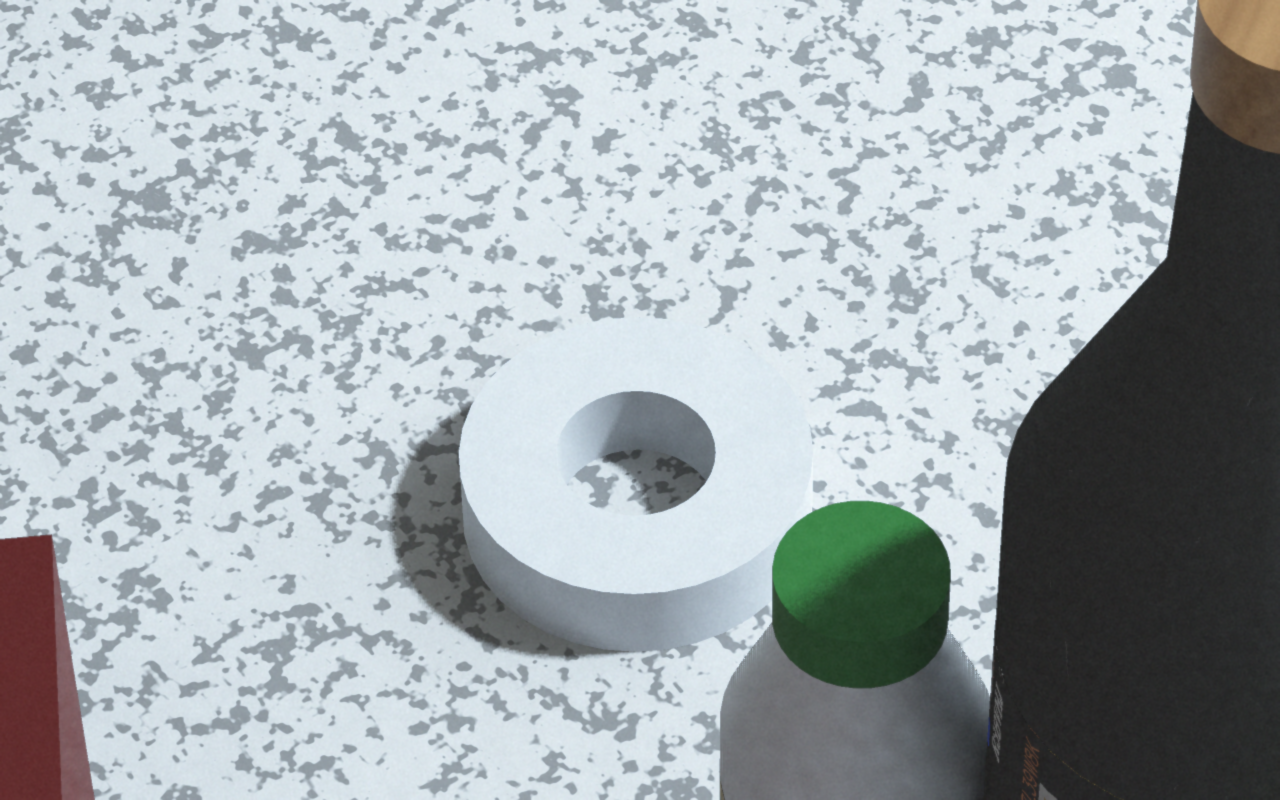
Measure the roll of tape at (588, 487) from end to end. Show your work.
Physical size ≈ 7.0 cm
Endpoints: (462, 495), (812, 473)
Size in the image = sqrt((812 - 462)^2 + (495 - 473)^2) = 351 px
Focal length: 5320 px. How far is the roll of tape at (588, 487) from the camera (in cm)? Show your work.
Depth = focal length * physical size / size in the image = 5320 * 7.0 / 351 = 106.1 cm
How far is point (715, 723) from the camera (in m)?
1.05
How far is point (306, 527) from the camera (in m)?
1.08
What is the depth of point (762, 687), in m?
0.91
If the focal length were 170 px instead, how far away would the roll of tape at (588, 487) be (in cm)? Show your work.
Depth = focal length * physical size / size in the image = 170 * 7.0 / 351 = 3.4 cm
